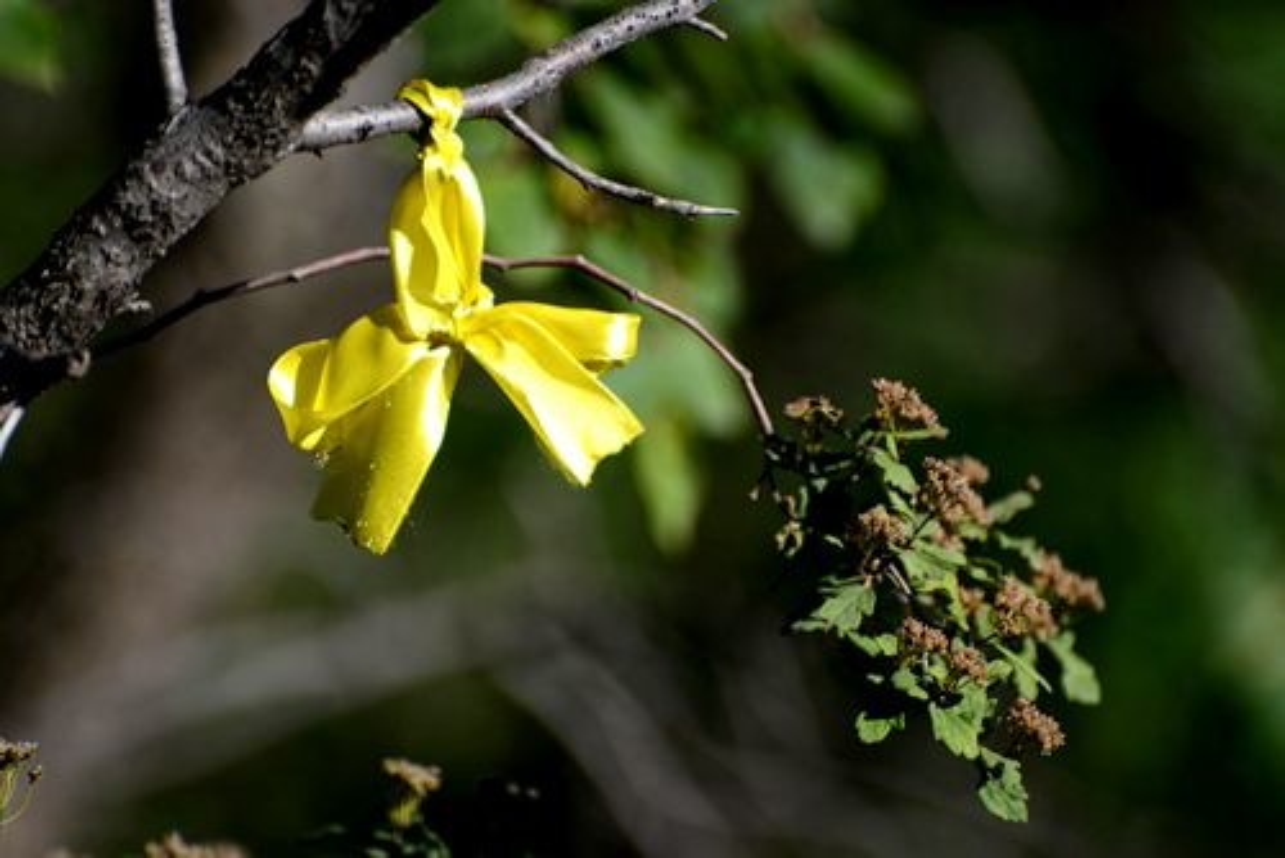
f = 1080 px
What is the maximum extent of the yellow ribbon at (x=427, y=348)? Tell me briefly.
The object referred to as the yellow ribbon at (x=427, y=348) is roughly 15.2 centimetres long.
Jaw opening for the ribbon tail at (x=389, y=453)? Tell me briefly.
The estimated width of the ribbon tail at (x=389, y=453) is 3.1 centimetres.
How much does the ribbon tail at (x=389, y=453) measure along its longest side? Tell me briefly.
The estimate for the length of the ribbon tail at (x=389, y=453) is 6.7 centimetres.
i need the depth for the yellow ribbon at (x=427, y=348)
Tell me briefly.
The yellow ribbon at (x=427, y=348) sits 35.9 centimetres from the camera.
